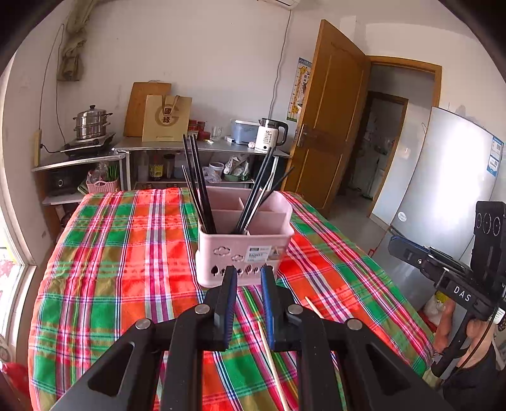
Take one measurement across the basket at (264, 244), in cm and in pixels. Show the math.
Physical size ≈ 13.9 cm
Opposite edges: (198, 235), (288, 244)
Size in pixels = √((288 - 198)² + (244 - 235)²) = 90 px
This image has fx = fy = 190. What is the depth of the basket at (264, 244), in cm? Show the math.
Depth = focal length · physical size / size in pixels = 190 · 13.9 / 90 = 29.3 cm
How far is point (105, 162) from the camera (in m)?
0.909
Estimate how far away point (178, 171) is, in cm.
142.1
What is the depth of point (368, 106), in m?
2.434
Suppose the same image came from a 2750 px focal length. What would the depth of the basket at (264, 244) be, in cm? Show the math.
Depth = focal length · physical size / size in pixels = 2750 · 13.9 / 90 = 424.7 cm
